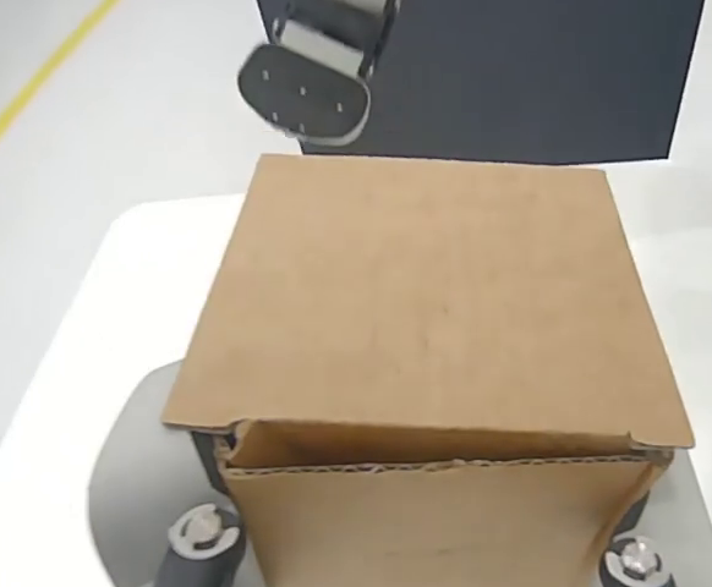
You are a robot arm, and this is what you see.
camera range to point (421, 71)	109.6 centimeters
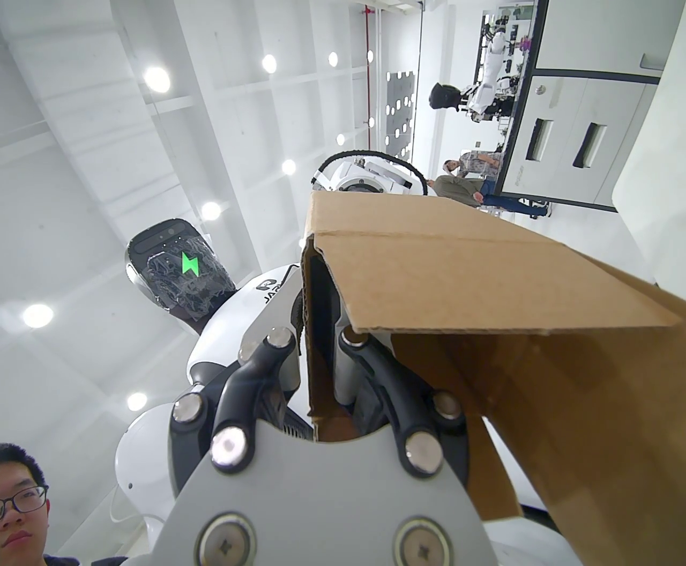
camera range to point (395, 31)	544.1 centimeters
